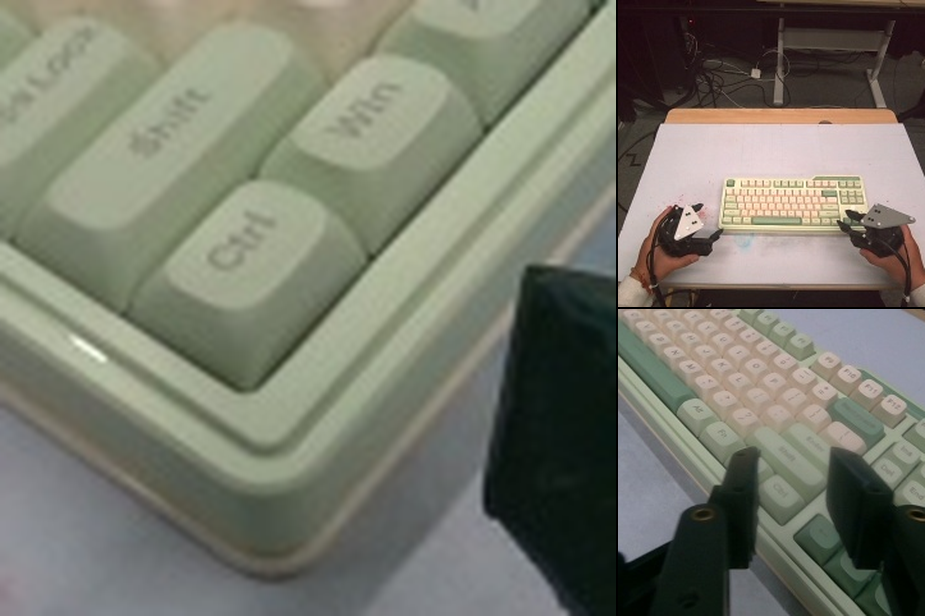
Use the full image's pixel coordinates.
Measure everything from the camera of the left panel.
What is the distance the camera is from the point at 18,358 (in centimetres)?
14.0

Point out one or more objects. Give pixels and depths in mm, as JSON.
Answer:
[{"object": "keyboard", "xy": [273, 66], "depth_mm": 148}]

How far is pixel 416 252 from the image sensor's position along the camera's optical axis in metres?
0.14

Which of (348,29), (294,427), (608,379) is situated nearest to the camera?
(608,379)

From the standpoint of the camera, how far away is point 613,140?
6.14 inches

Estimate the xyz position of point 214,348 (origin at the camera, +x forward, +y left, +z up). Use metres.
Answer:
(0.131, 0.011, -0.004)

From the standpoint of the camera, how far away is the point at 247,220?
13.5cm

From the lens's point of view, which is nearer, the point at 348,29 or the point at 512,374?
the point at 512,374

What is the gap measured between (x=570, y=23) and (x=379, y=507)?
0.07 metres

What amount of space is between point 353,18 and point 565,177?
1.28 inches

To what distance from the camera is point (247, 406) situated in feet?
0.42

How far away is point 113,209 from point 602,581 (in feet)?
0.23

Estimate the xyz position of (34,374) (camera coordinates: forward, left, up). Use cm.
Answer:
(14.1, 3.4, -0.8)

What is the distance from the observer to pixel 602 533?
0.313 ft

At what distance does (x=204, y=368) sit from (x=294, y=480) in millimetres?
17

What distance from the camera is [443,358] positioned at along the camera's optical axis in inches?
5.62

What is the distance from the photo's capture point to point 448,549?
0.466ft
